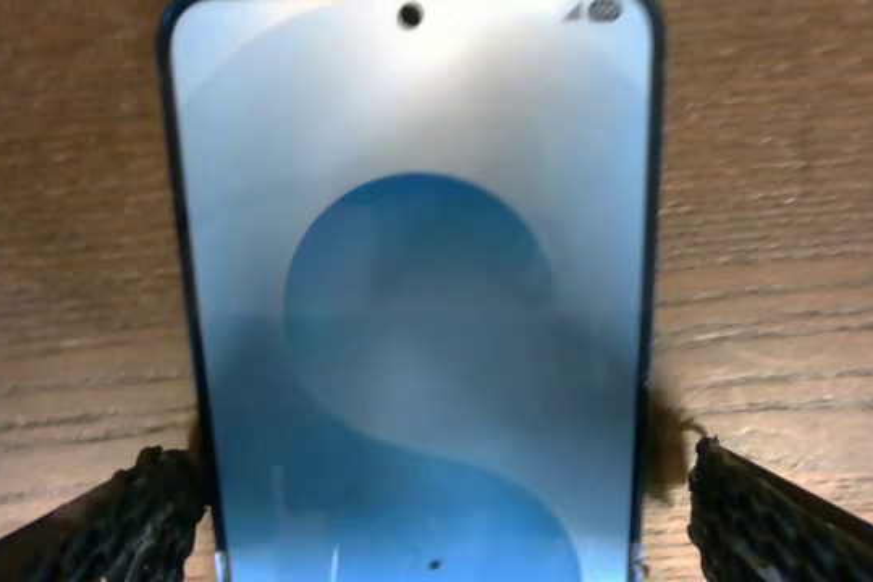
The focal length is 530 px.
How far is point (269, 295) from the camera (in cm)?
9.3
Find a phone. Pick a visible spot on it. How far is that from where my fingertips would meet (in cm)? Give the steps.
Where the fingertips would meet: at (443, 477), depth ≈ 9.5 cm
Phone: at (413, 138), depth ≈ 8.8 cm
Forward = object depth - fingertip depth = 8.8 - 9.5 = -0.7 cm
Right of the fingertips ≈ -0.5 cm
Down from the fingertips ≈ -5.9 cm
Distance = sqrt(forward^2 + right^2 + down^2) = sqrt((-0.7)^2 + (-0.5)^2 + (-5.9)^2) = 6.0 cm
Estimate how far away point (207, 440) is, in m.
0.10
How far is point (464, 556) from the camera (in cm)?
10.2
